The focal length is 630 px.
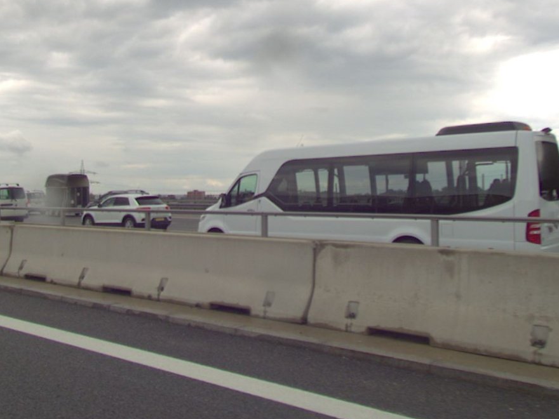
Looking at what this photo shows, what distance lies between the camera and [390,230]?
1275 centimetres

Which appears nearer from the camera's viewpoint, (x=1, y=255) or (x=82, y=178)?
(x=1, y=255)

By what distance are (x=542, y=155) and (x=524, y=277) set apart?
631 cm

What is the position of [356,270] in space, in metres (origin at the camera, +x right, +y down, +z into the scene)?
(0.72, 0.57, 6.28)

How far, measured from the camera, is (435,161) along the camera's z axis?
46.0 ft

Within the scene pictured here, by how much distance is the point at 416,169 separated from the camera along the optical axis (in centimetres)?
1438

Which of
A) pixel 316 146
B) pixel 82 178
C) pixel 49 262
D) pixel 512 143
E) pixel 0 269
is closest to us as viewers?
pixel 49 262

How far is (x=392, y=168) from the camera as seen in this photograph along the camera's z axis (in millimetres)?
14680

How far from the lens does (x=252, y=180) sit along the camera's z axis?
15.0 metres

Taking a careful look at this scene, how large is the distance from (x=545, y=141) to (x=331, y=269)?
252 inches

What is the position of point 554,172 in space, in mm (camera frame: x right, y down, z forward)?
(4522, -615, 11044)

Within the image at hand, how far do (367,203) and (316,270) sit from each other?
6.90 metres

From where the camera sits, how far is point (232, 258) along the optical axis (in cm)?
725

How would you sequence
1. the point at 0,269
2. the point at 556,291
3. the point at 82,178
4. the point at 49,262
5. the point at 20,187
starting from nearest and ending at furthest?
the point at 556,291, the point at 49,262, the point at 0,269, the point at 20,187, the point at 82,178

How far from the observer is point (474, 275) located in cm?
563

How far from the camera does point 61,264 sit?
361 inches

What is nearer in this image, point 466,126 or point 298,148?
point 466,126

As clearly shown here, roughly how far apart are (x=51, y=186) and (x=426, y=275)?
3710 cm

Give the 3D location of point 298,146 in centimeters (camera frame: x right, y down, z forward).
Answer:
(41, -137, 1428)

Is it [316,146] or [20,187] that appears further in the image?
[20,187]

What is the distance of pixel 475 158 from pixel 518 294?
27.8 feet

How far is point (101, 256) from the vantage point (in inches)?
340

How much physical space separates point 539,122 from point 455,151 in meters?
1.46
